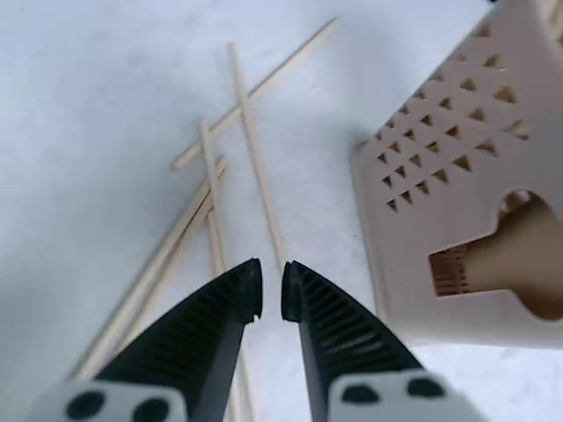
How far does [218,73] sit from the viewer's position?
0.27m

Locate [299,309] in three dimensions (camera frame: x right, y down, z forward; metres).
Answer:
(0.003, 0.029, 0.115)

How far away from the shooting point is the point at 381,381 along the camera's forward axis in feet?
0.26

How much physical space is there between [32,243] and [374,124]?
0.23 metres

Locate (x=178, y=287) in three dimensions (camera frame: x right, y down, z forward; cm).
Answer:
(-6.2, 4.3, 22.1)

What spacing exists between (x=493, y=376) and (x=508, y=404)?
0.78 inches

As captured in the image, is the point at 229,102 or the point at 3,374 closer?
the point at 3,374

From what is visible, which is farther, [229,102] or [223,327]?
[229,102]

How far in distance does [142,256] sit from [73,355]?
0.06 metres

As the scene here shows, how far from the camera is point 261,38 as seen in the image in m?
0.29

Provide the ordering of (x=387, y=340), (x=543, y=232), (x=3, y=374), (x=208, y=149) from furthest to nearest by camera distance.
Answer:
(x=208, y=149), (x=3, y=374), (x=543, y=232), (x=387, y=340)

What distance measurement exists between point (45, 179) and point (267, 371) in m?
0.16

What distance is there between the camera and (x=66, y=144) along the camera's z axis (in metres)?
0.23

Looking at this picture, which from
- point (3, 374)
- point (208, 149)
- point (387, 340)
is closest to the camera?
point (387, 340)

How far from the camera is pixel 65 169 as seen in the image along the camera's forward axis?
224mm

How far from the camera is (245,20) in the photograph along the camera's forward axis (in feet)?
0.97

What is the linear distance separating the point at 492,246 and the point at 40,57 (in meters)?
0.27

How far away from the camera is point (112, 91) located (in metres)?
0.25

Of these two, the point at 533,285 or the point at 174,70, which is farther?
the point at 174,70

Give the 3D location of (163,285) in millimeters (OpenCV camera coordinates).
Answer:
(-70, 41, 219)

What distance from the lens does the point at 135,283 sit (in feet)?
0.71

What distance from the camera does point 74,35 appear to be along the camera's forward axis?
254 mm

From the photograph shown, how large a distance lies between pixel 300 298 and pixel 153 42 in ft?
0.74
